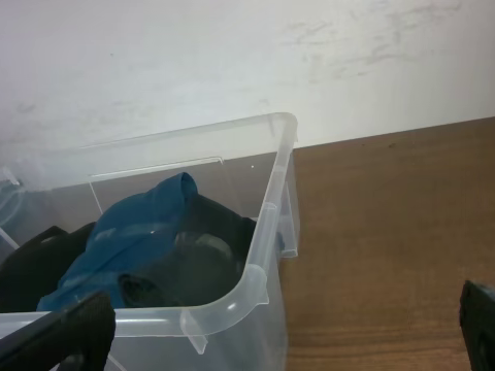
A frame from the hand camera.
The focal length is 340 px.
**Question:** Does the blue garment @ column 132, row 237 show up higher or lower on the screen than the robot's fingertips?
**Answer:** higher

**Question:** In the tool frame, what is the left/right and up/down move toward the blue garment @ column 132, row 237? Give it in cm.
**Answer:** left: 14, down: 12

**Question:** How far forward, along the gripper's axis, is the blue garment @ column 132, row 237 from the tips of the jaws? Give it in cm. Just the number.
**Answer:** 21

